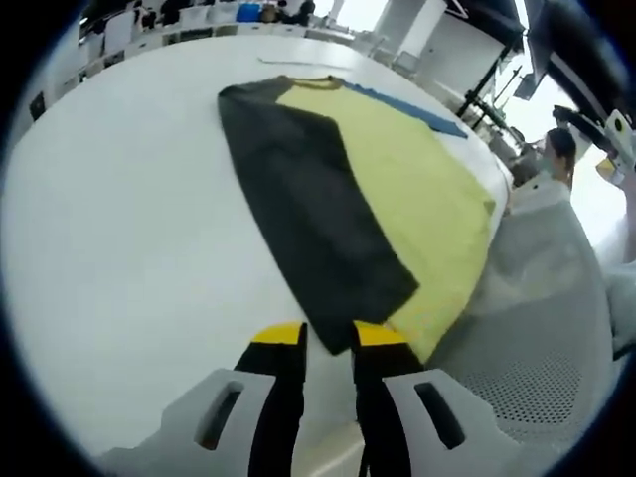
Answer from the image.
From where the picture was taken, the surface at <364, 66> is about sixty centimetres away.
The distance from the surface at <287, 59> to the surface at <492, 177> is sixty-two centimetres.
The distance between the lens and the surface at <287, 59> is forty-one centimetres.
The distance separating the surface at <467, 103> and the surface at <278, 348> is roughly one hundred twenty centimetres.
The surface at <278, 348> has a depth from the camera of eight centimetres.
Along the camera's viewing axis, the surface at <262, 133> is nineteen centimetres out.
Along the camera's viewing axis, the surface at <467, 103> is seventy-three centimetres out.
